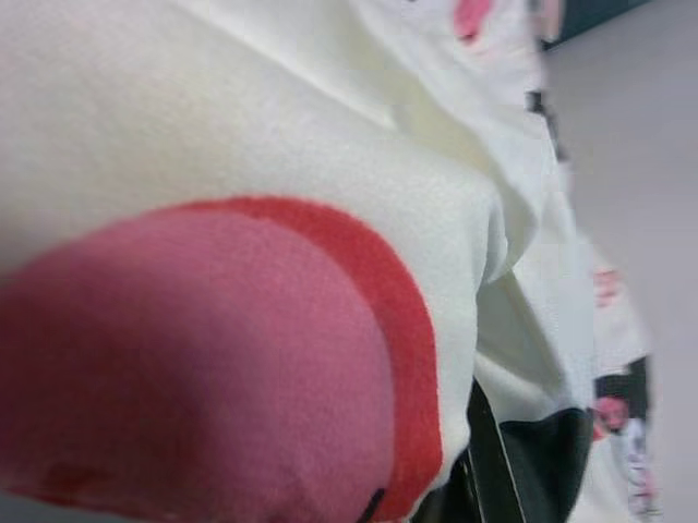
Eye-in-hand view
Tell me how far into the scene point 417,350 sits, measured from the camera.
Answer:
Around 6.1 cm
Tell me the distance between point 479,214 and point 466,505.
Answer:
Around 4.3 cm
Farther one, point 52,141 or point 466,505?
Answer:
Point 52,141
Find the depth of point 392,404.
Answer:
Around 6.2 cm
